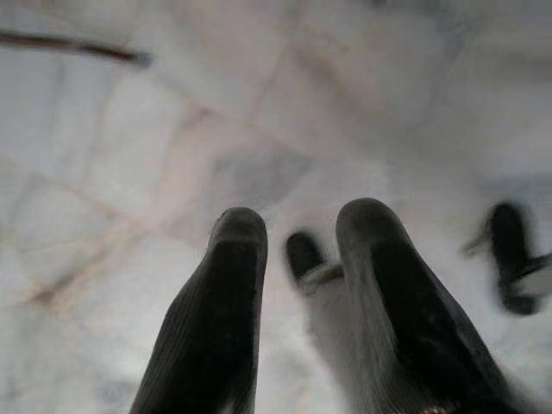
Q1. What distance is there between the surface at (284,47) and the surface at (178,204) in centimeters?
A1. 35.5 cm

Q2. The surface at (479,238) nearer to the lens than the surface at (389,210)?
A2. nope

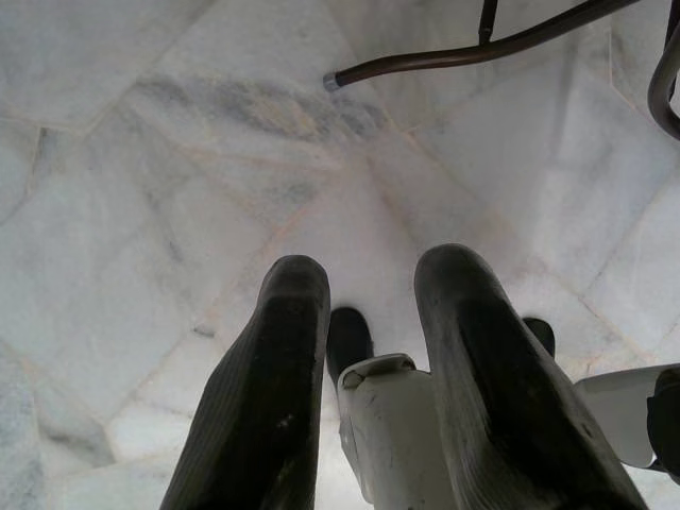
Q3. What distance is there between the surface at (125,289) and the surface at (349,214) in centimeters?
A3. 35.4 cm

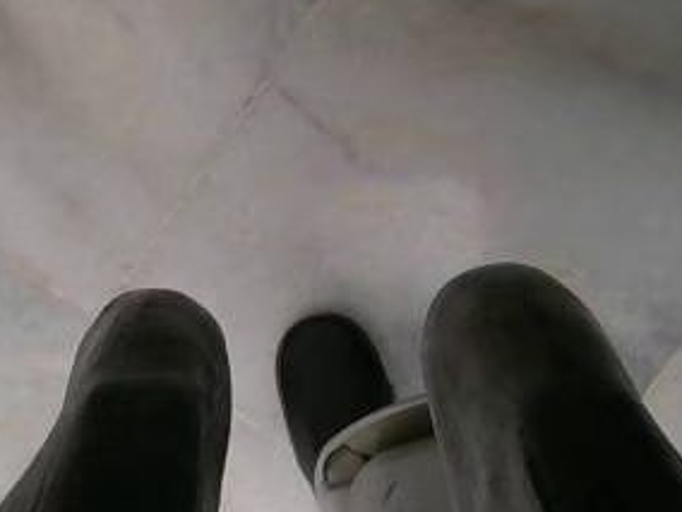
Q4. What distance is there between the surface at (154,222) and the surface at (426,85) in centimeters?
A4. 19.7 cm

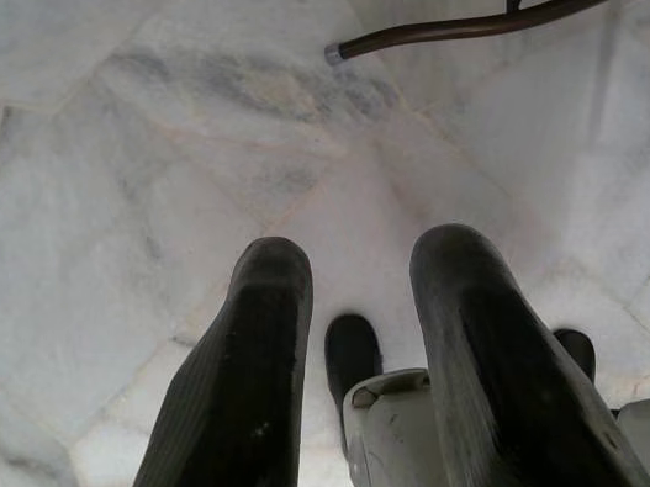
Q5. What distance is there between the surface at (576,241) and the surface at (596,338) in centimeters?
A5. 13.1 cm

